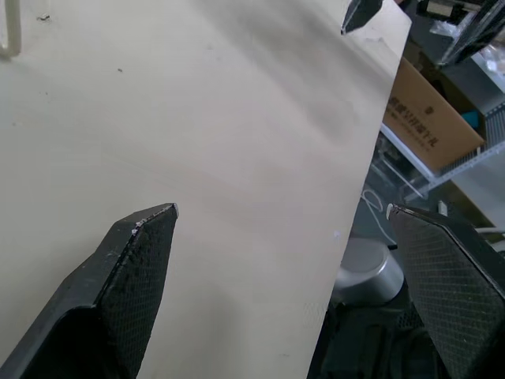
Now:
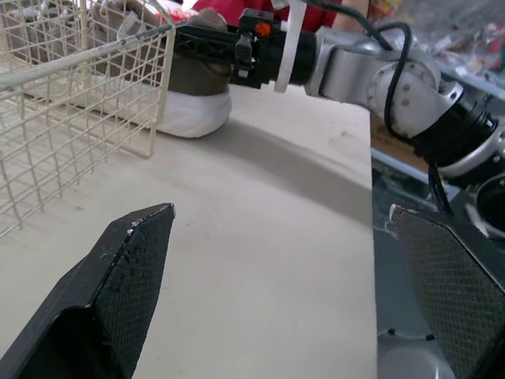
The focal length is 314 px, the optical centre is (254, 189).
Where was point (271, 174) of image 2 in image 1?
[313, 35]
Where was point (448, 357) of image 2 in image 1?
on the gripper
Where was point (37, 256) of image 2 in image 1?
out of view
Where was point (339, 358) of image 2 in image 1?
[342, 164]
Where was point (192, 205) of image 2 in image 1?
[243, 17]
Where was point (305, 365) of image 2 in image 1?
[316, 152]
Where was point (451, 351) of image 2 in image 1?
on the gripper
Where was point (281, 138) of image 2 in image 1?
[326, 17]
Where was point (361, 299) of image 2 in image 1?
[367, 144]
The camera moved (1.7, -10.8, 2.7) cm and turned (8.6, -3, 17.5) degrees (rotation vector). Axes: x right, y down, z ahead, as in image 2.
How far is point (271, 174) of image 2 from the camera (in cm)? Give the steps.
Match in image 1: (313, 35)
Lens distortion: small
Without the rotation = (313, 35) rotated by (-8.6, 3, -17.5) degrees = (286, 76)
Disparity in y = 76 - 174 = -98 px
Pixels from centre = 76 - 189 = -113 px
Depth = (focal length * move down - pixels from centre * move ahead) / disparity = (314 * (-10.8) - (-113) * 2.7) / (-98) = (-3391.2 - (-305.1)) / (-98) = -3086.1 / (-98) = 31.5 cm
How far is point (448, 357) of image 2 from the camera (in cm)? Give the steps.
Match in image 1: it moves with the camera, so can't triangulate
Depth by eye: about 7.4 cm
